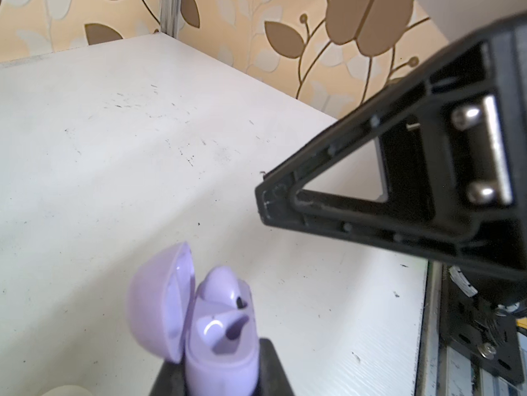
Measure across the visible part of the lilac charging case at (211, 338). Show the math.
True span ~ 4.8 cm
Opposite edges: (152, 257), (252, 395)
Span in pixels = sqrt((252 - 152)**2 + (395 - 257)**2) = 170 px
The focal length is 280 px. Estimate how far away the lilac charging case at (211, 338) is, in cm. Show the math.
Depth = focal length * true span / span in pixels = 280 * 4.8 / 170 = 7.9 cm
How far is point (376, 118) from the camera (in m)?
0.091
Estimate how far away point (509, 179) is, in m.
0.077
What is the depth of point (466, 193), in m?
0.086
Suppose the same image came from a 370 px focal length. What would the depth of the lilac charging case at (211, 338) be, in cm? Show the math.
Depth = focal length * true span / span in pixels = 370 * 4.8 / 170 = 10.4 cm
